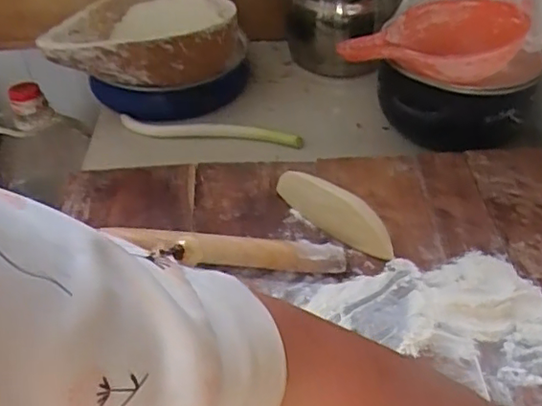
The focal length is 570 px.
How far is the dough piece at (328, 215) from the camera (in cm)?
56.1
